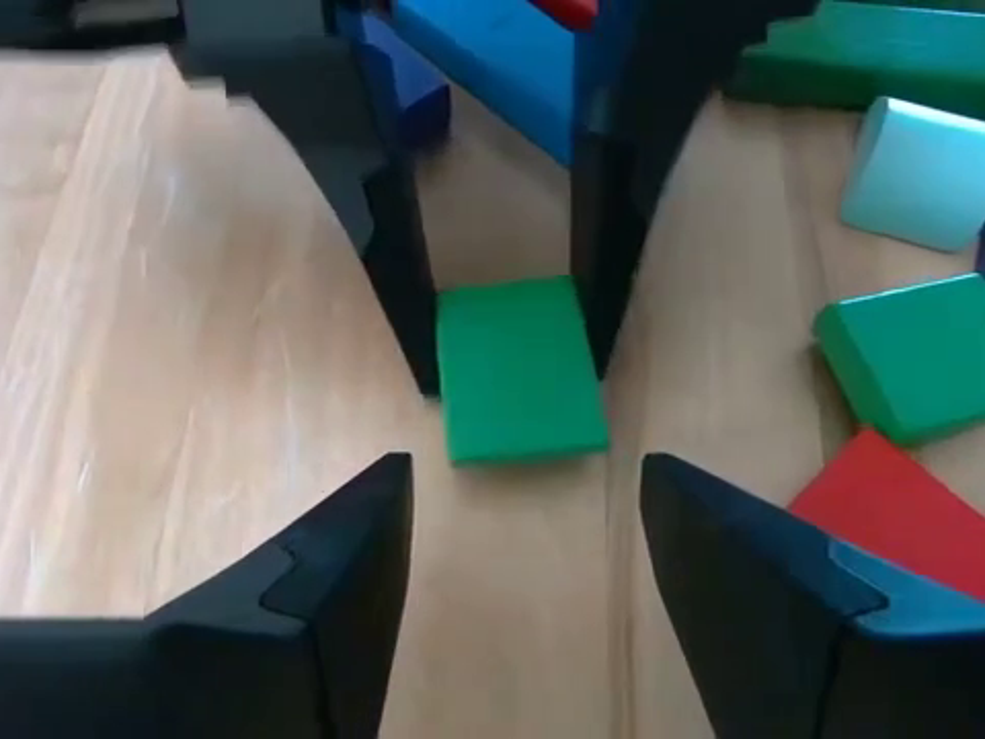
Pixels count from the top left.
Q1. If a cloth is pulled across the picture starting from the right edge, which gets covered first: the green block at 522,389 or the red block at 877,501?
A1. the red block

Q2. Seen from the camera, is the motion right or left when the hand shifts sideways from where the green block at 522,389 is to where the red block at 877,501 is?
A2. right

